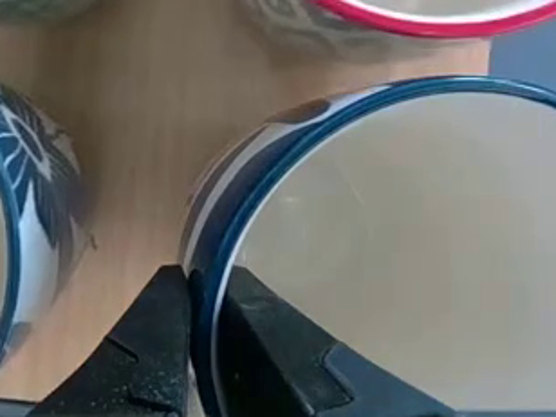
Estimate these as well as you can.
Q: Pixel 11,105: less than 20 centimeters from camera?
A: yes
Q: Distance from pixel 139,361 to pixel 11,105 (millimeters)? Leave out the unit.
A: 78
